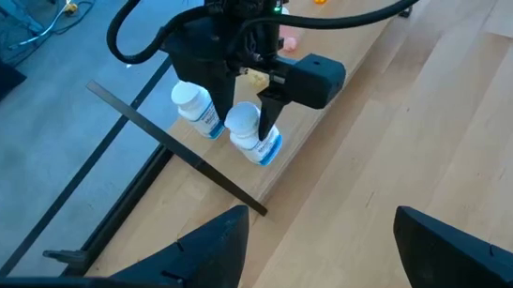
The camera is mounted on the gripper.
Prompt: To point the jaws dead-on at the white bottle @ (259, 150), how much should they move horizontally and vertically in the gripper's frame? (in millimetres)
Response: 52 millimetres to the left, 49 millimetres down

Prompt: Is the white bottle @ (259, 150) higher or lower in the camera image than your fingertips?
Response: higher

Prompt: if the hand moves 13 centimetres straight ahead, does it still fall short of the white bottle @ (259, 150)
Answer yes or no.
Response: yes

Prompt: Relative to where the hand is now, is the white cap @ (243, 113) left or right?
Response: left

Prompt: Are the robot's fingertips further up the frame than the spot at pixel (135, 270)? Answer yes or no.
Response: yes

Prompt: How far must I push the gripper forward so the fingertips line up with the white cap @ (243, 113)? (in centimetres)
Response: about 25.1 centimetres

